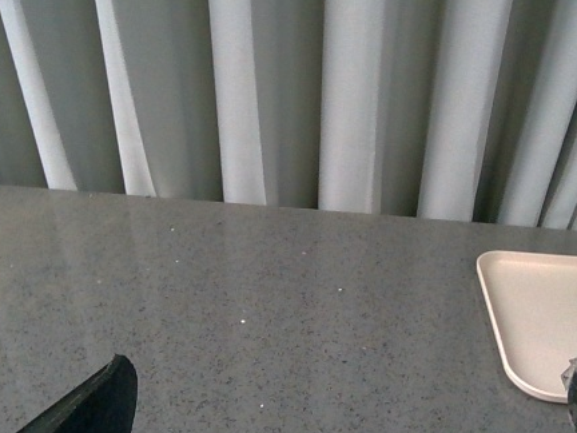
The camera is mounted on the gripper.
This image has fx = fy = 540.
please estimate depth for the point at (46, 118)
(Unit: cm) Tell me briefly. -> Close to 69.0 cm.
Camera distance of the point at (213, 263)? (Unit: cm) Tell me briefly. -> 58.0 cm.
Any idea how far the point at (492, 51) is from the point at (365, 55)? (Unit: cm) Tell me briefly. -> They're about 13.3 cm apart.
